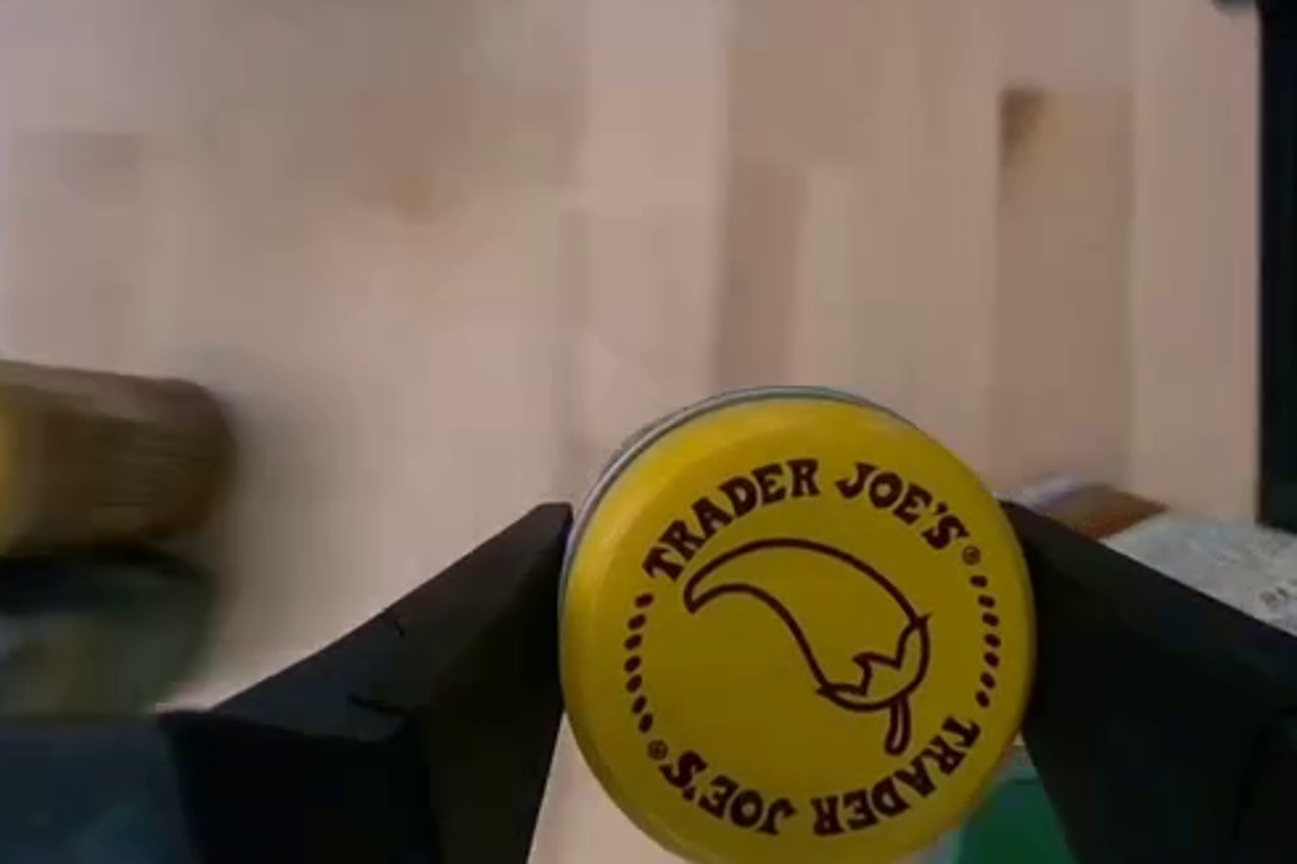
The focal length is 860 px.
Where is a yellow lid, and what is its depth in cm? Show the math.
Pixel: (799, 632)
Opposite edges: (563, 630), (1031, 630)
Apparent size = 1031 - 563 = 468 px
Physical size ≈ 4.5 cm
Distance from the camera = focal length · physical size / apparent size = 860 · 4.5 / 468 = 8.3 cm
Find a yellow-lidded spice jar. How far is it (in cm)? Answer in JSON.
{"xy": [6, 453], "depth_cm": 16.9}
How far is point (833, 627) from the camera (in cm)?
8.0
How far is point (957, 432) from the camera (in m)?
0.281
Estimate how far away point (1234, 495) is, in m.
0.284
